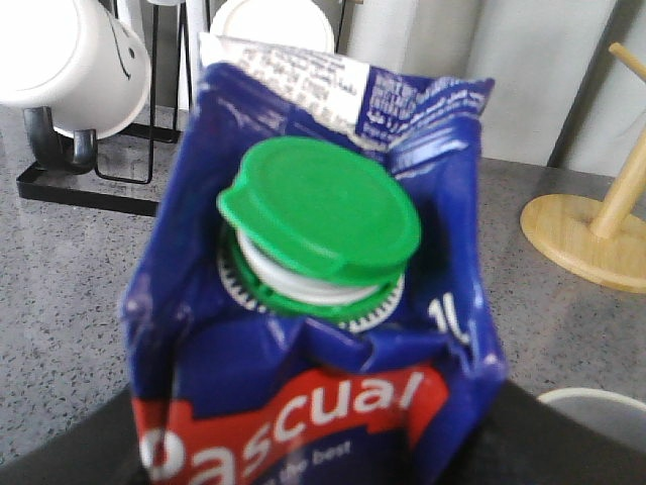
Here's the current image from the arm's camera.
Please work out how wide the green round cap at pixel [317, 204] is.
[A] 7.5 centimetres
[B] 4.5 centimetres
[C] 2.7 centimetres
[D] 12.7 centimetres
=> [C] 2.7 centimetres
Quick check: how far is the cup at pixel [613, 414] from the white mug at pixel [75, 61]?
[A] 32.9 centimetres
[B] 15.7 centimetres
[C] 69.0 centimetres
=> [A] 32.9 centimetres
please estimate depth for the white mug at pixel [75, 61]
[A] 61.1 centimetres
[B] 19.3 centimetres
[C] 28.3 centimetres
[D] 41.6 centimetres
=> [C] 28.3 centimetres
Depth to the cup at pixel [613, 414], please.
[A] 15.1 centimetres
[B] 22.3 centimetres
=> [B] 22.3 centimetres
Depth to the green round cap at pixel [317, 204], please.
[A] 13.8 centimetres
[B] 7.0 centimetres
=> [B] 7.0 centimetres
